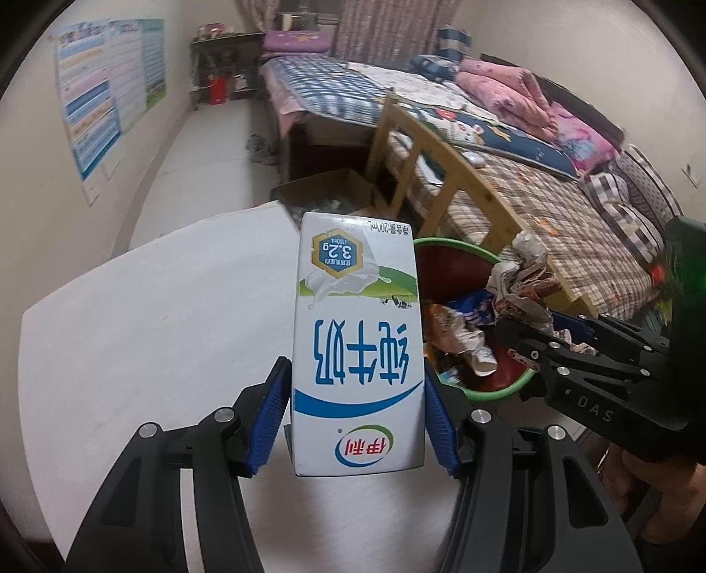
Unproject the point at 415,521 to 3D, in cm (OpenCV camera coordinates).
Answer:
(6.0, 22.1, 19.4)

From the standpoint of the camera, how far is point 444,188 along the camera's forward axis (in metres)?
0.54

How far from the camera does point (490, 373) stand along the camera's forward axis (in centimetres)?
38.0

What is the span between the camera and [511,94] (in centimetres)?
104.3

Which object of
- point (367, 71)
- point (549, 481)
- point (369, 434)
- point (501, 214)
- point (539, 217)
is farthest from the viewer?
point (367, 71)

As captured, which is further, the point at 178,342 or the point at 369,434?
the point at 178,342

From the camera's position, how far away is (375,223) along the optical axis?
0.398 feet

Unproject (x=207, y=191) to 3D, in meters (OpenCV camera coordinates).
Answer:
(-0.692, -0.497, 1.079)

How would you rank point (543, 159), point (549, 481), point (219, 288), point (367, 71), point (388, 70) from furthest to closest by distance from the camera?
point (388, 70), point (367, 71), point (543, 159), point (219, 288), point (549, 481)

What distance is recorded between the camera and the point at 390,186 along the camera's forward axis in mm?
819

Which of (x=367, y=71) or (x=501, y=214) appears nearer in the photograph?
(x=501, y=214)

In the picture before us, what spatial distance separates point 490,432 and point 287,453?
8.35 inches

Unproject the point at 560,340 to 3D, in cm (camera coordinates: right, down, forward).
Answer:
(11.8, 2.5, 12.2)

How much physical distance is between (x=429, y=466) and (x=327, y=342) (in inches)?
8.72

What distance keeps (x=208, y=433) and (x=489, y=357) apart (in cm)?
42.4

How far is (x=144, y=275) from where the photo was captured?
11.37 inches

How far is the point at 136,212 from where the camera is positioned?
0.90 m

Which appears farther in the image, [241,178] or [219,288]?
[241,178]

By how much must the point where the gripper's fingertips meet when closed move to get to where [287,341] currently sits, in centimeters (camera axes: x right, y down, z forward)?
(-7.1, 1.3, 15.3)

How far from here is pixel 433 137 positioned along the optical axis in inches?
20.39

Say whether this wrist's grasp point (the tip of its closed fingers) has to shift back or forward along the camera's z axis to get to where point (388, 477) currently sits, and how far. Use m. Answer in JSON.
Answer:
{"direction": "forward", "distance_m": 0.090}

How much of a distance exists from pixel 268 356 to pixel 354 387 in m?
0.20

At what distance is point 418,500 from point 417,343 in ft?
0.70

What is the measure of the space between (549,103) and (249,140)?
1.99m

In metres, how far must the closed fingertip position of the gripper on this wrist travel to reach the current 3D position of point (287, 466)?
0.16

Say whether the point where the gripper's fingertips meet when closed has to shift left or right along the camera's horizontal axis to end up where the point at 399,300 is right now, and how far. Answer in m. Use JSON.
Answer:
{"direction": "right", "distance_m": 0.019}

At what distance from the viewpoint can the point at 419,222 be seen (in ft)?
2.20
